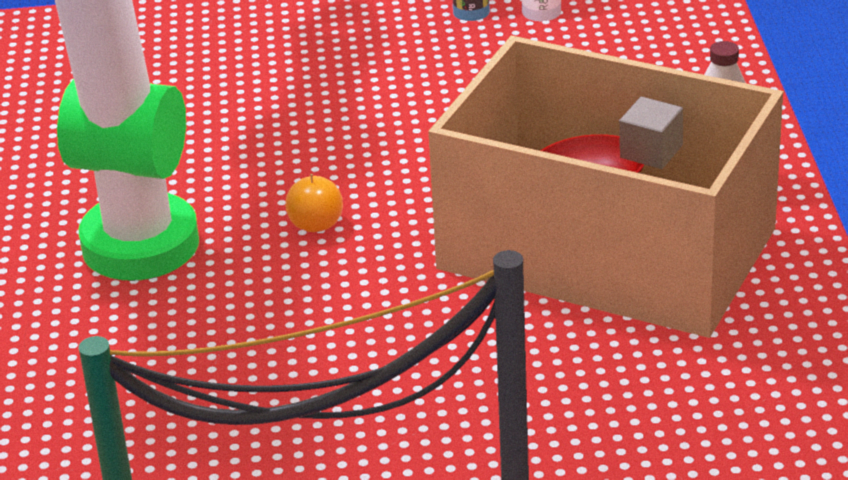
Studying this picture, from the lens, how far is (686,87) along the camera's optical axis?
7.226ft

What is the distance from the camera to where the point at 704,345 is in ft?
6.92

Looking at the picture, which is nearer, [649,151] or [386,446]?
[386,446]

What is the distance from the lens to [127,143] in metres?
2.15

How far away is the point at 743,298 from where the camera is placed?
2.17 meters

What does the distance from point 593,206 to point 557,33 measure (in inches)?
22.09

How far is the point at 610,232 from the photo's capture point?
2.10 meters

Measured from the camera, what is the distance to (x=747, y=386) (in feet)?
6.75

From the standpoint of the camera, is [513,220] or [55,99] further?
[55,99]

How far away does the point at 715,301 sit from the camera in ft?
6.91

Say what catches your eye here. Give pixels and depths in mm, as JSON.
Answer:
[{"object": "block", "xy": [651, 132], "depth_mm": 2153}]

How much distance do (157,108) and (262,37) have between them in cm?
50.7

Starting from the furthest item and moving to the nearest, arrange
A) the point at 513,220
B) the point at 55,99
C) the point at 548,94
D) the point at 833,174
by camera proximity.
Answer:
the point at 833,174 > the point at 55,99 > the point at 548,94 > the point at 513,220

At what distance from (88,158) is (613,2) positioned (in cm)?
78.2

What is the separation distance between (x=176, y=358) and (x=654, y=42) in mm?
774

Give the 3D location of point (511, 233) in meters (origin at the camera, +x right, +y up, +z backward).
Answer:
(0.088, 0.007, -2.160)

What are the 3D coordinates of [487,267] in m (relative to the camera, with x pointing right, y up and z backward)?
(0.065, -0.028, -2.200)

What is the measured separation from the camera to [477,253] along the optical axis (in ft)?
7.20
